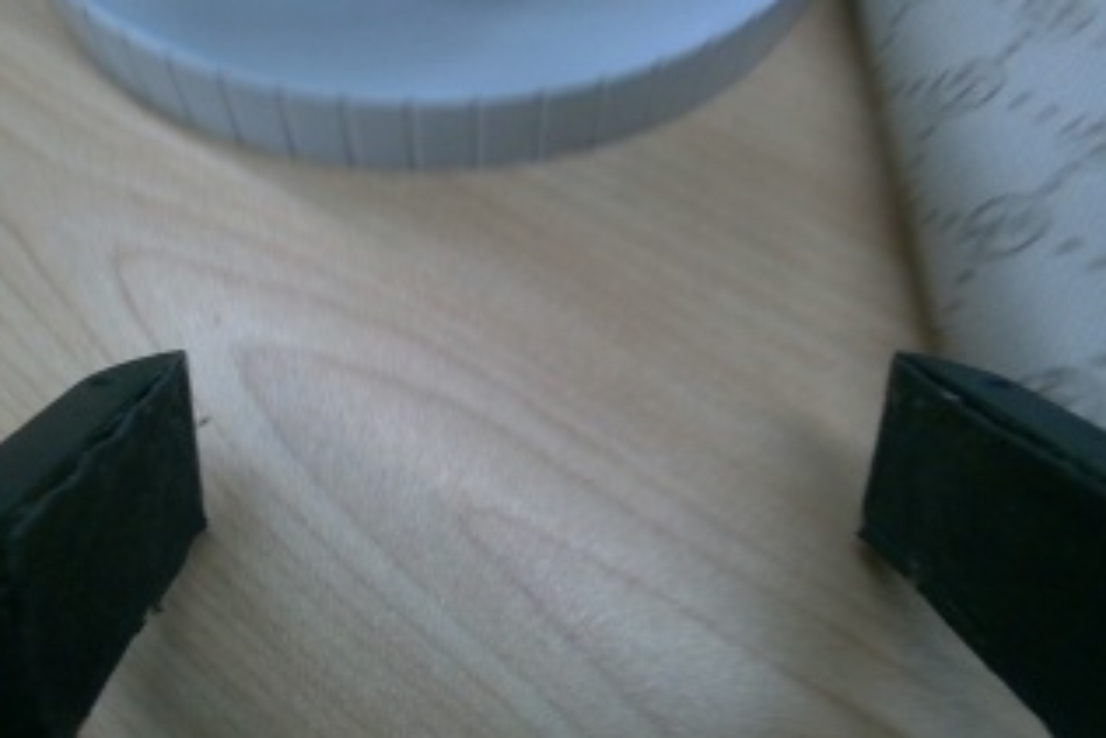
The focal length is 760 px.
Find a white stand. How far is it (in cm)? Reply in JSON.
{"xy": [428, 47], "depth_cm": 12.2}
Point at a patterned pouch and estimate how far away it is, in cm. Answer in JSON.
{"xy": [1058, 162], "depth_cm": 9.7}
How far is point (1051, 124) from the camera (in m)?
0.10
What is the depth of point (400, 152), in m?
0.12
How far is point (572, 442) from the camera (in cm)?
10.5
